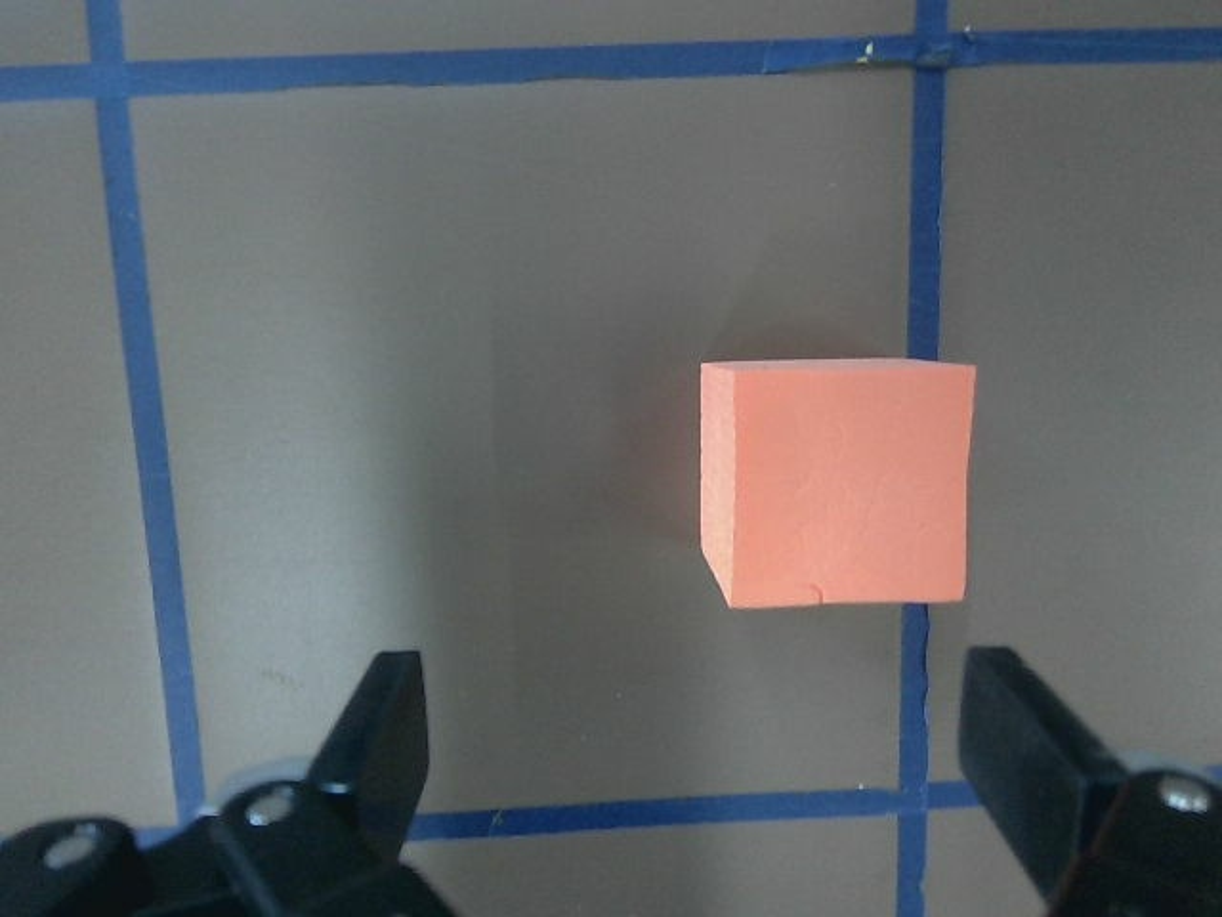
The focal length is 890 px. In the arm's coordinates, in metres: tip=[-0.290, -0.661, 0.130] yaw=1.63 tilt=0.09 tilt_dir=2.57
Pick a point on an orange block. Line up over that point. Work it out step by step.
Orange block: at (833, 459)
Where the gripper would land: (651, 523)
Error right in the image ≈ 0.043 m
Error up in the image ≈ 0.029 m
Image right, in the arm's axes = (cos(yaw), sin(yaw)) = (cos(1.63), sin(1.63)) = (-0.059, 0.998)
Image up, in the arm's axes = (-sin(yaw), cos(yaw)) = (-0.998, -0.059)
Move = error right × image right + error up × image up = 0.043 × (-0.059, 0.998) + 0.029 × (-0.998, -0.059) = (-0.031, 0.041) m
New position = tip + move = (-0.290, -0.661) + (-0.031, 0.041) = (-0.321, -0.620) m
Length of the move = √((-0.031)² + 0.041²) = 0.051 m
Lined up to begin with (within 0.02 m)? 0.051 ≥ 0.02, so no
